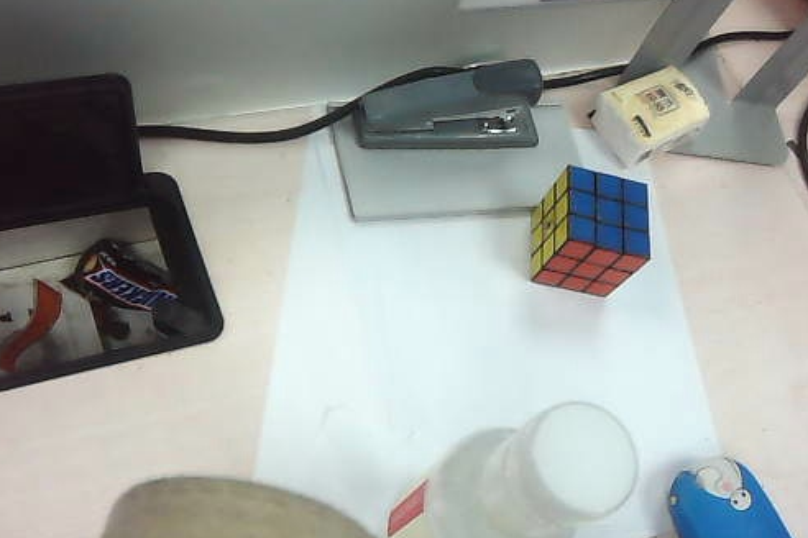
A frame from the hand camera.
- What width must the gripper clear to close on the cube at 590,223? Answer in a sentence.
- To grasp the cube at 590,223, the gripper must open about 8.4 centimetres.
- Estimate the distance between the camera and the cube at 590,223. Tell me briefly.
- The cube at 590,223 sits 46.6 centimetres from the camera.
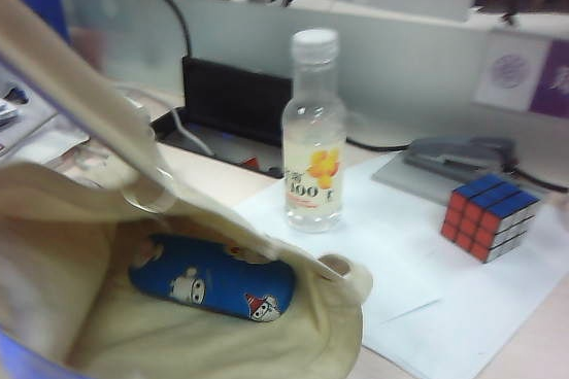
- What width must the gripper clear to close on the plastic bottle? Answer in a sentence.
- To grasp the plastic bottle, the gripper must open about 6.1 centimetres.
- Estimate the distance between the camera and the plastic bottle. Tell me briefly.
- The plastic bottle sits 45.1 centimetres from the camera.
